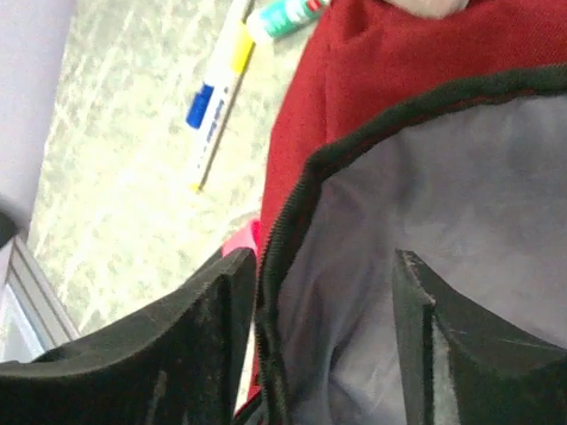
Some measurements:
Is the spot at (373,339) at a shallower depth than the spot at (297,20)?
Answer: Yes.
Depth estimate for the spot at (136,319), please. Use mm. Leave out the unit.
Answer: 96
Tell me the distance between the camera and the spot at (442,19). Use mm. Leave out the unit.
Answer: 191
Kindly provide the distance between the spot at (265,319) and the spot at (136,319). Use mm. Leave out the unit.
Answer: 100
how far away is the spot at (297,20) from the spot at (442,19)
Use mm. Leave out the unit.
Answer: 121
